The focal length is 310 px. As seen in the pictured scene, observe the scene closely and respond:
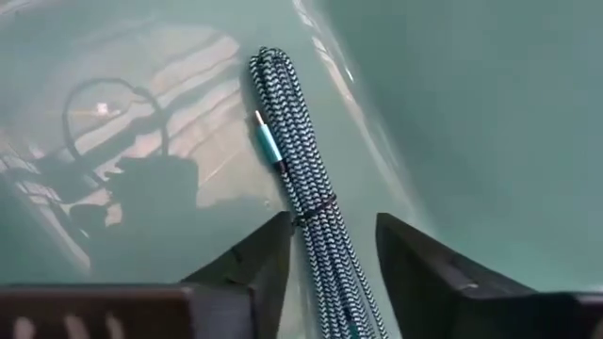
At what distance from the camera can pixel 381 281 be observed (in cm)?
17.5

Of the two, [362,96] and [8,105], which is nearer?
[8,105]

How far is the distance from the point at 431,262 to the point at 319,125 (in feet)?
0.341

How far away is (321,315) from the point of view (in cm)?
14.3

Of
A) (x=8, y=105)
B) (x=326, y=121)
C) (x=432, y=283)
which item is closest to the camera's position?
(x=432, y=283)

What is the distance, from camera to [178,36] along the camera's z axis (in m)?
0.130

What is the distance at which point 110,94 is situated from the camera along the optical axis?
118mm

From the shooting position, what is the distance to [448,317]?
0.060 m

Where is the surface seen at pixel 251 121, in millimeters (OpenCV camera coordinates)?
(-25, -24, 144)

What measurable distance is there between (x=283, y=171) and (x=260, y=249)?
0.065 metres

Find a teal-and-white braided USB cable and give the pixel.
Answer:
[301, 184]

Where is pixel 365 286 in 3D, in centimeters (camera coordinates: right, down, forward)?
(3.0, 5.6, 15.0)

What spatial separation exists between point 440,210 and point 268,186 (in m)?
0.098

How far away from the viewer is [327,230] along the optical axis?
0.449 feet

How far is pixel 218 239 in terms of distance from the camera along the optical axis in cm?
13.6

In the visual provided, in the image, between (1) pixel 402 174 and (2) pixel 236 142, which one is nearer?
(2) pixel 236 142

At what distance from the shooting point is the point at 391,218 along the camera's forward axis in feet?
0.317

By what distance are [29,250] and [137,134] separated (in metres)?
0.053
